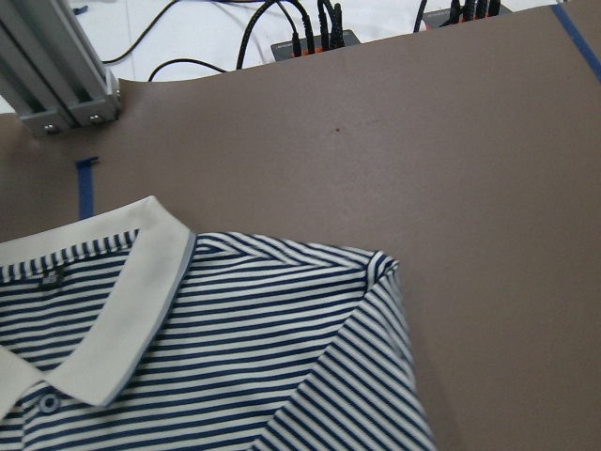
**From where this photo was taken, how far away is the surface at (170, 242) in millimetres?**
276 mm

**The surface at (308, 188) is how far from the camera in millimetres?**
306 mm

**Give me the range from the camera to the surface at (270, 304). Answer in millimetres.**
269 mm

